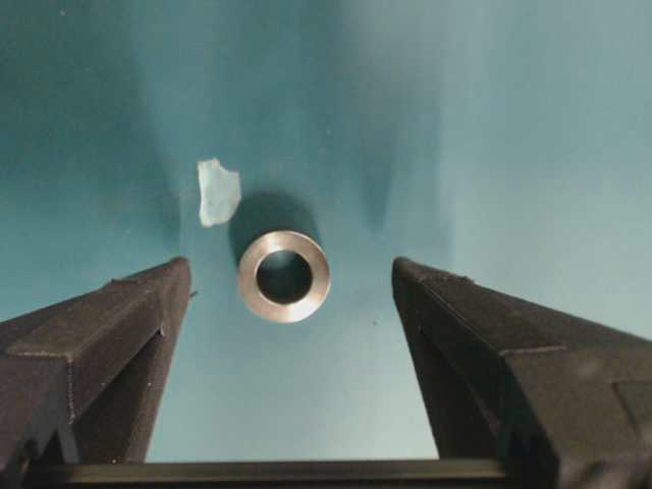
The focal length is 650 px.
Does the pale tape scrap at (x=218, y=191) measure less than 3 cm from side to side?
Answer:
Yes.
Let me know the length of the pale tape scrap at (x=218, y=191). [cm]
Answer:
Along its longest axis, the pale tape scrap at (x=218, y=191) measures 1.8 cm.
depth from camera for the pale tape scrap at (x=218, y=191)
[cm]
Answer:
Along the camera's viewing axis, the pale tape scrap at (x=218, y=191) is 18.1 cm out.
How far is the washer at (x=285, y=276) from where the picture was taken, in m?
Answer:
From the lens, the washer at (x=285, y=276) is about 0.185 m away.
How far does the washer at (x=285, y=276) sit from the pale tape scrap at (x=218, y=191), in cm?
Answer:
The pale tape scrap at (x=218, y=191) and the washer at (x=285, y=276) sit about 3.1 cm from each other.
